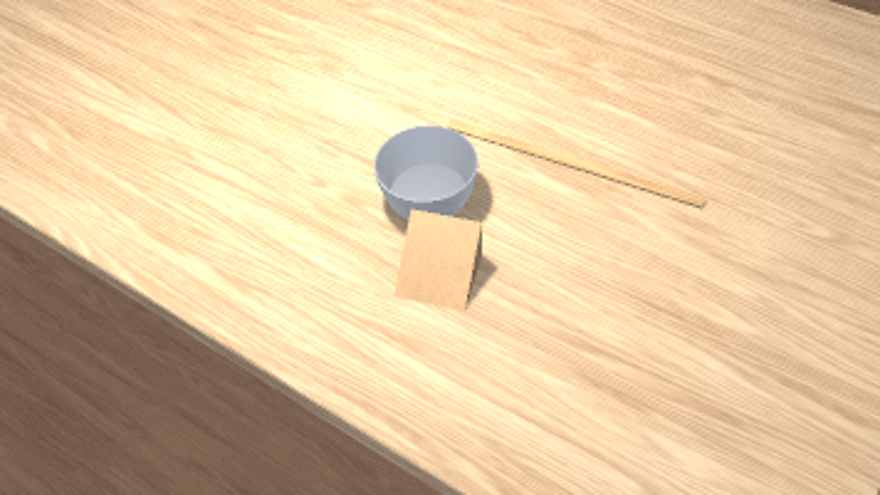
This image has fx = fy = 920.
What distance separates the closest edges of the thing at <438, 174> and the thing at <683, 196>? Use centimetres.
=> 4.9
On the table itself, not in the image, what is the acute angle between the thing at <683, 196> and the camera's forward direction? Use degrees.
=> 60
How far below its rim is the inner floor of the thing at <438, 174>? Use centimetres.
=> 4.6
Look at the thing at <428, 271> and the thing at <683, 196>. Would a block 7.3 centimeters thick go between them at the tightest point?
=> Yes.
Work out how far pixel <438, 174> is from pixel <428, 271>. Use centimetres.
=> 14.2
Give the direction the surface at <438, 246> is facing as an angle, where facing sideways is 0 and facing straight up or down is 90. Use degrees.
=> 54
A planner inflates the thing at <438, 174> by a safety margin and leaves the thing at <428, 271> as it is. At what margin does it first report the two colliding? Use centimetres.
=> 1.2
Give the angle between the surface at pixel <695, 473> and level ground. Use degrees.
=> 0
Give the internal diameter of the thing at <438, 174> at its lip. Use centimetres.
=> 10.3
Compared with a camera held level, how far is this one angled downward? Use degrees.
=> 52
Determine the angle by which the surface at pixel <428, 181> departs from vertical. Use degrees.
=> 90
